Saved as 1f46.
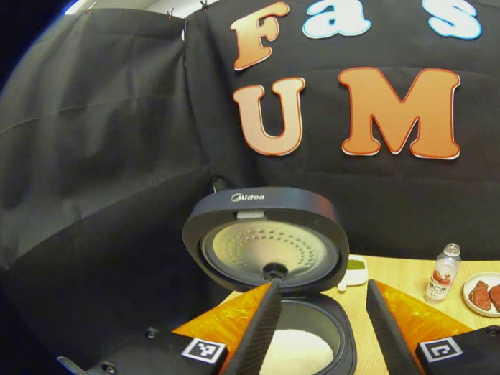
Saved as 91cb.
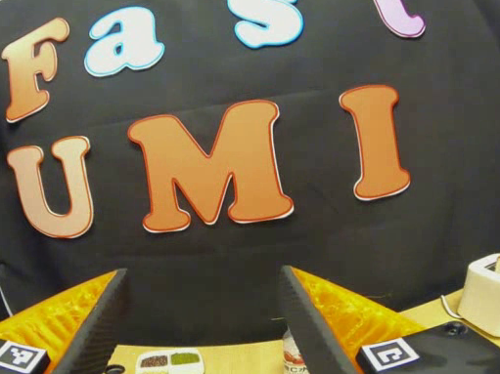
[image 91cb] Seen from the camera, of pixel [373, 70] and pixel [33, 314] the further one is pixel [373, 70].
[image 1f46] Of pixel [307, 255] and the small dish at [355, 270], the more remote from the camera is the small dish at [355, 270].
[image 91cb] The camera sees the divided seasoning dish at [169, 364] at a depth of 634mm.
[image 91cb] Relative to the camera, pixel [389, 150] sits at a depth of 688mm.
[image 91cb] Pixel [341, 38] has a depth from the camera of 709mm.
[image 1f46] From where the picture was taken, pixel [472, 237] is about 437mm away.
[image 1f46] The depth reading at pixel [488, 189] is 378mm.
